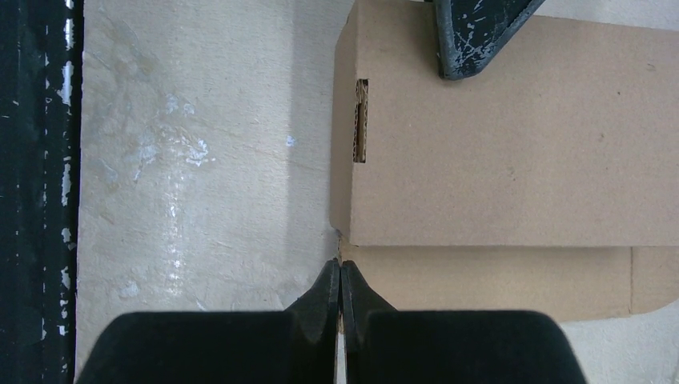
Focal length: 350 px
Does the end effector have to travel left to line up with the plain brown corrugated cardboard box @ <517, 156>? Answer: No.
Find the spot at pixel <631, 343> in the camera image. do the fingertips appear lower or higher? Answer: Higher.
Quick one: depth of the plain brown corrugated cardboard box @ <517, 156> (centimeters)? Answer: Around 13.7 cm.
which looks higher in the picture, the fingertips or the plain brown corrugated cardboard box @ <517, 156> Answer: The plain brown corrugated cardboard box @ <517, 156>.
